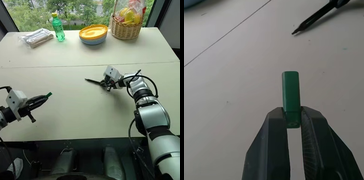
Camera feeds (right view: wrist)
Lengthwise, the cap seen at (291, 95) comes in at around 32mm.
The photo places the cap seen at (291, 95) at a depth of 100mm.
